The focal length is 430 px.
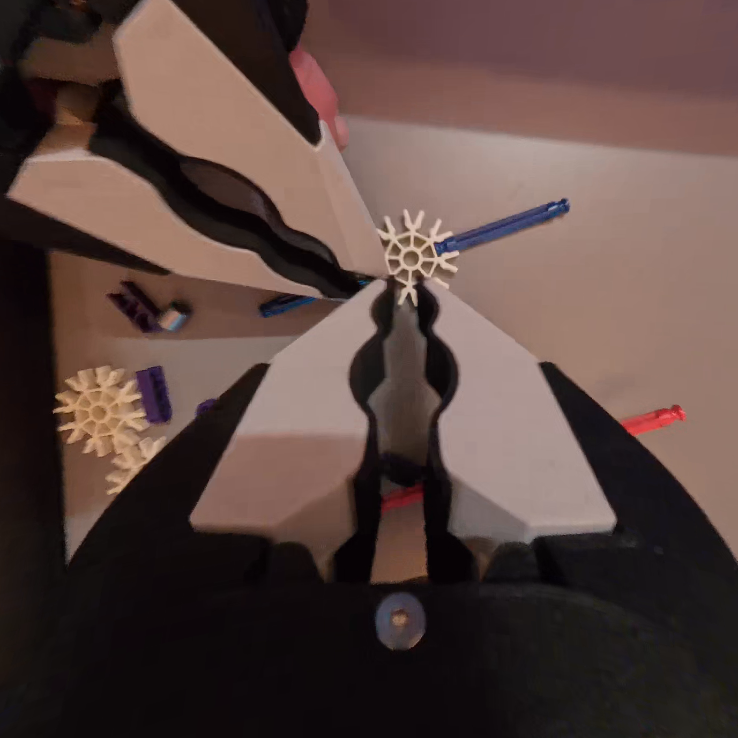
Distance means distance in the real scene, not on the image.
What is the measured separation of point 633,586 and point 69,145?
0.140 meters

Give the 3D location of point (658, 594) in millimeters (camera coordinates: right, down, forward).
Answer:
(38, 28, 56)

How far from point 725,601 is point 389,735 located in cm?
4.5

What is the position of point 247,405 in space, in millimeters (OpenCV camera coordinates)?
(-23, 6, 87)

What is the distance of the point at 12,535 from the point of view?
7.80 inches

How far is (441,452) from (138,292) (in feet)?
0.529

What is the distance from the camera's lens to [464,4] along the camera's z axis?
14.9cm

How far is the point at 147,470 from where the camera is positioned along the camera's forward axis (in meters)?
0.077

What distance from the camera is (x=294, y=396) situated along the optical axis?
88mm

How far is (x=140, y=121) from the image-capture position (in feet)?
0.309

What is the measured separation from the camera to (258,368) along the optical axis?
96 mm

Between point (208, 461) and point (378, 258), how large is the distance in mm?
91

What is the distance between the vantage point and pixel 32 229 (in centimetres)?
11.7

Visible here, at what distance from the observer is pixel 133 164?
0.344 ft

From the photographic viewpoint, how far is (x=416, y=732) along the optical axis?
0.045 m

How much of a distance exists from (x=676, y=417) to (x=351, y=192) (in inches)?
5.38

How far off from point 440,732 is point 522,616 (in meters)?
0.014

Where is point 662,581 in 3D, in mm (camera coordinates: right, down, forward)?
(39, 28, 57)
